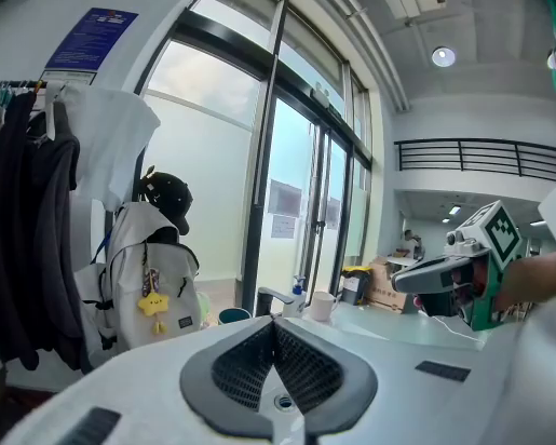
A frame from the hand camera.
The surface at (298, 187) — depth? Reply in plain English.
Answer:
The surface at (298, 187) lies at roughly 66.4 in from the camera.
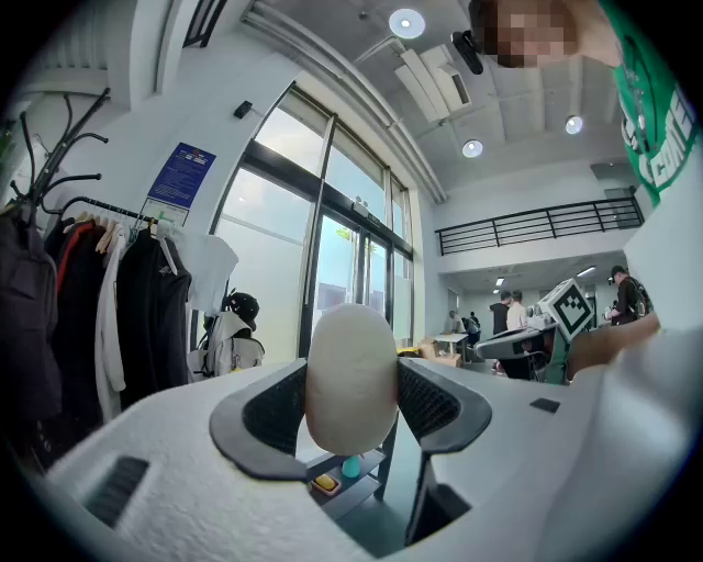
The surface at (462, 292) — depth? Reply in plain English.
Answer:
The surface at (462, 292) lies at roughly 198.1 in from the camera.
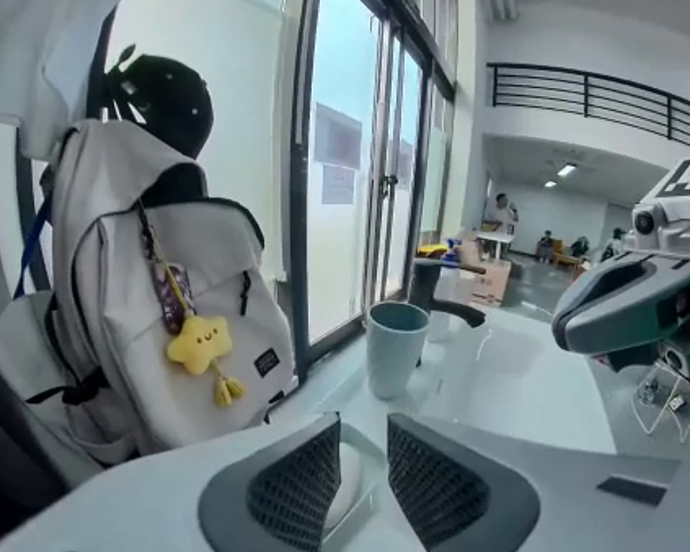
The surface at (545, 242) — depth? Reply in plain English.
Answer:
The surface at (545, 242) lies at roughly 178.5 in from the camera.
